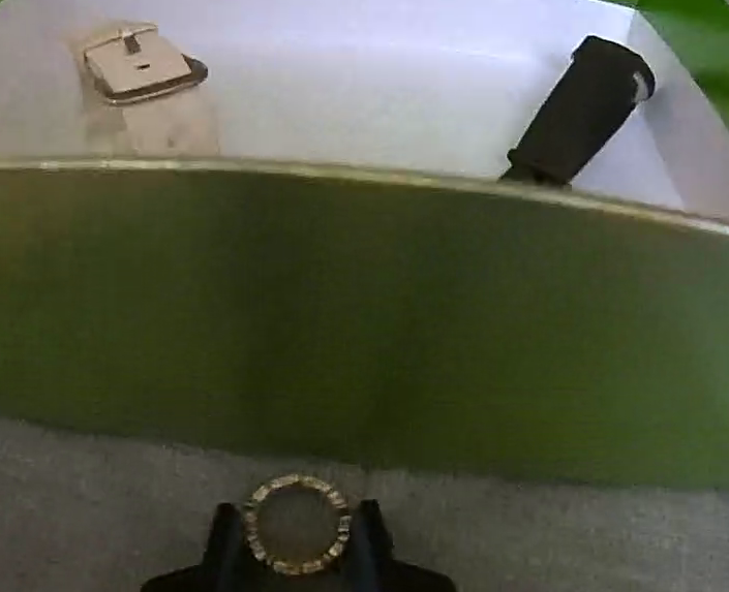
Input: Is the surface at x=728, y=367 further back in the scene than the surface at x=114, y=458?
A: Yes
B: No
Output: B
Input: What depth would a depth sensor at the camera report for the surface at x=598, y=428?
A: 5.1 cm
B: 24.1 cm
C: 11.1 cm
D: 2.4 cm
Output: C
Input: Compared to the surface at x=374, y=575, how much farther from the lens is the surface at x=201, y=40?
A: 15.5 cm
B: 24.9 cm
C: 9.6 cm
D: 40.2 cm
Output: A
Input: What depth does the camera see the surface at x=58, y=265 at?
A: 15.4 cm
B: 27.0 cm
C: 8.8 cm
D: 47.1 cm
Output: C
